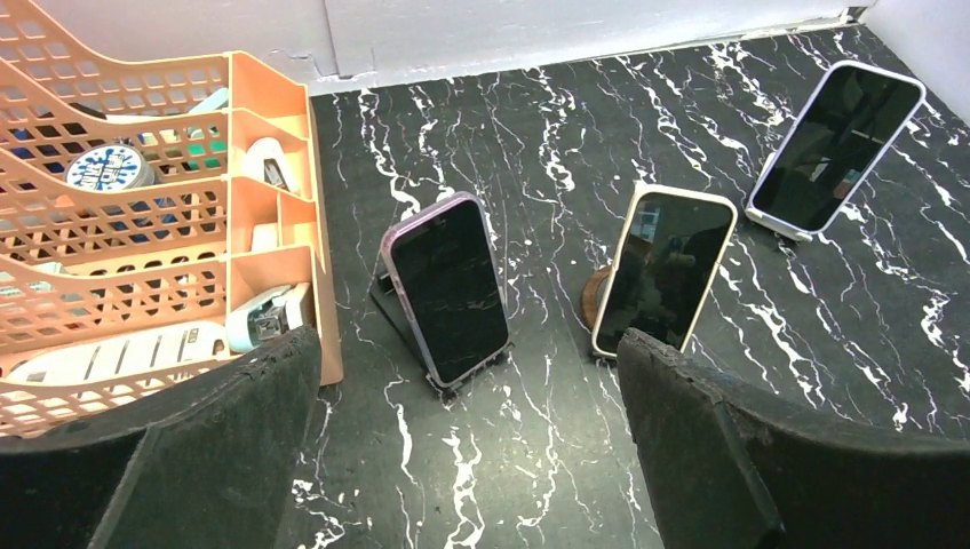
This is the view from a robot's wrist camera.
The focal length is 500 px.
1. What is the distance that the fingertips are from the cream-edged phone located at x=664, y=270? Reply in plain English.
Distance from the fingertips to the cream-edged phone located at x=664, y=270: 27.7 cm.
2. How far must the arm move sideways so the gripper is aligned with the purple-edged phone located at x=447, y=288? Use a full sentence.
The lateral offset of the purple-edged phone located at x=447, y=288 from the gripper fingertips is 1.8 cm left.
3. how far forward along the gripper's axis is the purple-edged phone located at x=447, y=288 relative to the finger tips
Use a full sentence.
The forward offset of the purple-edged phone located at x=447, y=288 from the gripper's fingertips along the tool axis is 13.6 cm.
